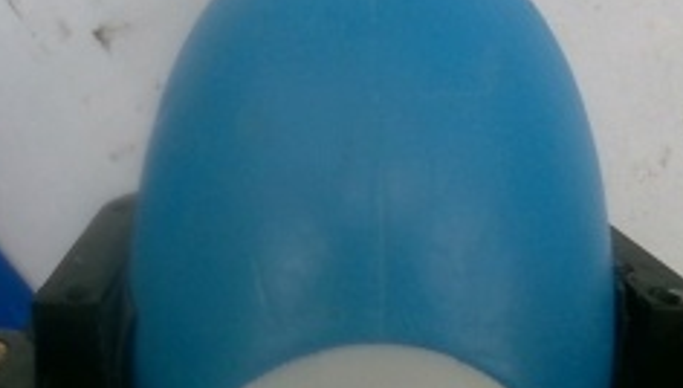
Question: please estimate depth for pixel (464, 172)
[centimetres] Tell me briefly.
Answer: Estimated at 7.3cm.

Question: how far away is pixel (154, 91) from the camera in this shot
[centimetres] Tell me briefly.
Answer: It's 21.4cm away.

Question: Depth to pixel (282, 160), please. [centimetres] Tell me briefly.
Answer: Roughly 7.3cm from the viewpoint.

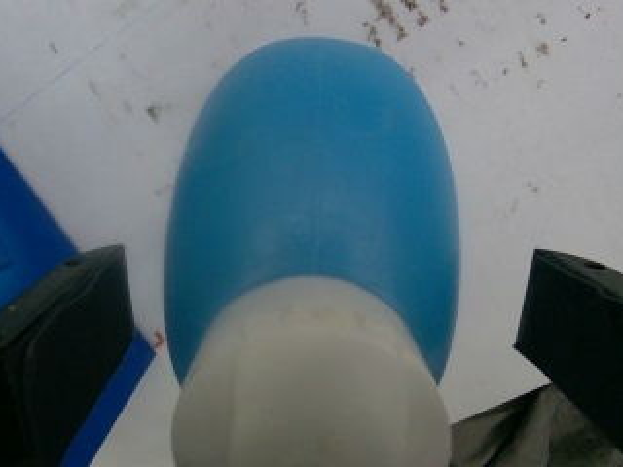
Question: please estimate depth for pixel (608, 234)
[centimetres] Tell me briefly.
Answer: Estimated at 24.1cm.

Question: how far away is pixel (538, 405) from the camera in this shot
[centimetres] Tell me briefly.
Answer: It's 39.4cm away.

Question: Depth to pixel (65, 201), please. [centimetres] Tell me briefly.
Answer: Roughly 22.7cm from the viewpoint.

